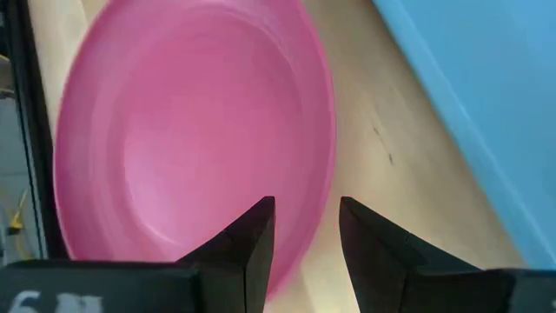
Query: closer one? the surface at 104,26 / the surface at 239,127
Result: The surface at 239,127 is in front.
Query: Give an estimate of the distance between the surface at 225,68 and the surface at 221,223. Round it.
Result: Approximately 0.11 m.
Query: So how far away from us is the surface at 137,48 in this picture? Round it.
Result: Its depth is about 0.23 m.
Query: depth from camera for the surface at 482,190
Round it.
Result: About 0.13 m.
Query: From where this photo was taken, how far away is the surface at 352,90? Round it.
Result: It's roughly 0.16 m from the lens.
